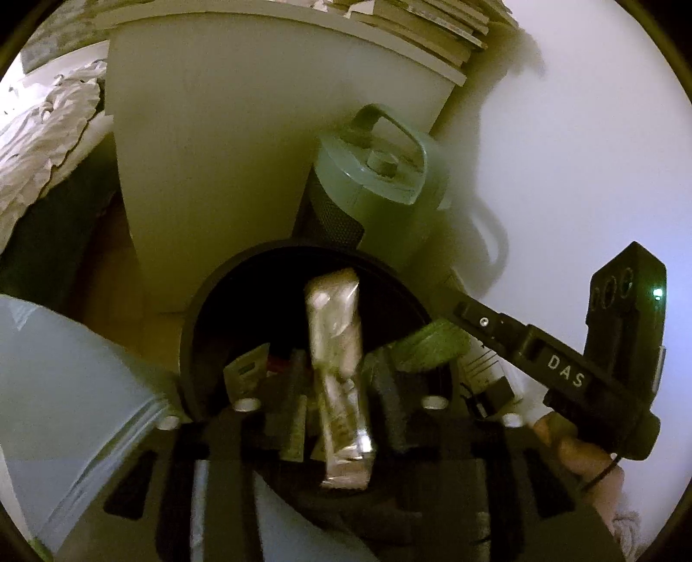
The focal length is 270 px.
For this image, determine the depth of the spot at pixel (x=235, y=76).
10.4 in
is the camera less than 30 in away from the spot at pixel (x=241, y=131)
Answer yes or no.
yes
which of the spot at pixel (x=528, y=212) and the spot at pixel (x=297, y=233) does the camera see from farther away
the spot at pixel (x=297, y=233)
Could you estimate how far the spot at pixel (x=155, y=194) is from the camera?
14.7 in
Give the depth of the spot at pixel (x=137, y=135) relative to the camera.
10.7 in
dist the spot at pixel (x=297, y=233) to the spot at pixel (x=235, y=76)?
11.3 in
